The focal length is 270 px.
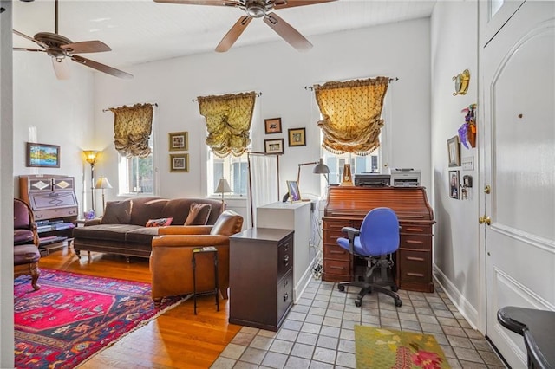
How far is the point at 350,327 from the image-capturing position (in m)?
2.30

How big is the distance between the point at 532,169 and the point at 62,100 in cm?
702

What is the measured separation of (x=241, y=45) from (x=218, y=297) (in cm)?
408

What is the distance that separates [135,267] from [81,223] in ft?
5.71

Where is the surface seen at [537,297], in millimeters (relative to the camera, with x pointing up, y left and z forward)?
(-612, -1404, 1448)

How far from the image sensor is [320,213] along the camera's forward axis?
4.21 metres

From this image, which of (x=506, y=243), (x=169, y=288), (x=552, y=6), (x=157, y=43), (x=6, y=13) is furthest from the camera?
(x=157, y=43)

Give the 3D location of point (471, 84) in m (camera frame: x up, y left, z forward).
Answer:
(0.88, -1.71, 2.37)

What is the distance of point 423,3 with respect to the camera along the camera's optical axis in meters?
3.52

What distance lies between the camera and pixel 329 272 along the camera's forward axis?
10.9 feet

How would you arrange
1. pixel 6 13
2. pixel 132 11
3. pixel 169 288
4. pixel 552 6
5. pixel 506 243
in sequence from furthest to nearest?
1. pixel 132 11
2. pixel 169 288
3. pixel 506 243
4. pixel 552 6
5. pixel 6 13

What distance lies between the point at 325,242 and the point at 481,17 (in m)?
2.60

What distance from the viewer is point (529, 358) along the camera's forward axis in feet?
2.54

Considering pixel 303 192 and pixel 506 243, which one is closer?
pixel 506 243

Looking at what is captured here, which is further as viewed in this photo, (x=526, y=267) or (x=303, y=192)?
(x=303, y=192)

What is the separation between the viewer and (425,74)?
3.82 meters

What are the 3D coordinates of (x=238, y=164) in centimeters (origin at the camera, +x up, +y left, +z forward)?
(37, 72, 489)

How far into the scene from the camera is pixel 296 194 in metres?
3.61

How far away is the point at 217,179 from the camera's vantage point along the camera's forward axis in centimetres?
506

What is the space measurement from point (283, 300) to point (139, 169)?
14.9 ft

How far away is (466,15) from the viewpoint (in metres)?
2.50

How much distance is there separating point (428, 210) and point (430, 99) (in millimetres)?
1714

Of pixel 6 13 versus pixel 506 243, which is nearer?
pixel 6 13
